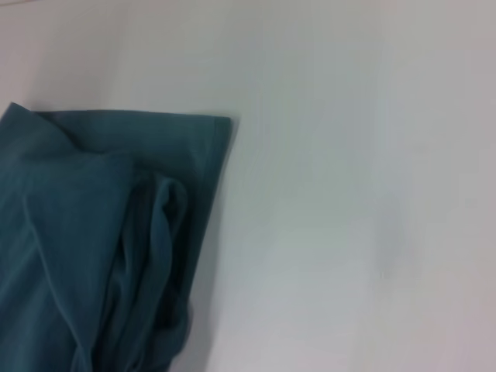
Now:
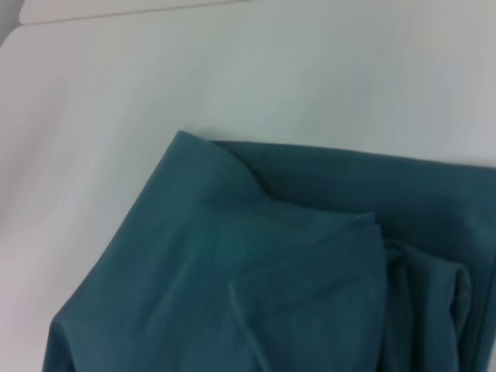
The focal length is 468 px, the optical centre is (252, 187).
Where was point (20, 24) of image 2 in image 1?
out of view
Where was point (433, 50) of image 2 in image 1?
[186, 31]
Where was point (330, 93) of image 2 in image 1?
[123, 67]
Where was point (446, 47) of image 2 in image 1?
[193, 29]
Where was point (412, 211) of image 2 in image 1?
[163, 150]
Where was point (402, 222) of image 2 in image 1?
[157, 158]
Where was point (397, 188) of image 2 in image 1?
[155, 136]
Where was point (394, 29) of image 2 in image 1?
[163, 15]
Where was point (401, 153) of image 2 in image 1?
[164, 110]
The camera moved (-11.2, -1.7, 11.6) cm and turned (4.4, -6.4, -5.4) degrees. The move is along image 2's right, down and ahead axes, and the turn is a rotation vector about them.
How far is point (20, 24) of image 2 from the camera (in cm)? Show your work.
In image 1: out of view, so can't triangulate
Depth by eye ≈ 66.5 cm
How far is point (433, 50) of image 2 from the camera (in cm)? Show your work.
In image 1: (186, 31)
Lens distortion: small
Without the rotation = (186, 31) rotated by (-4.4, 6.4, 5.4) degrees = (252, 68)
Disparity in x = 252 - 433 = -181 px
Pixels from centre = 252 - 252 = 0 px
Depth = (focal length * move right - pixels from centre * move ahead) / disparity = (468 * (-11.2) - 0 * 11.6) / (-181) = (-5241.6 - 0) / (-181) = -5241.6 / (-181) = 29.0 cm
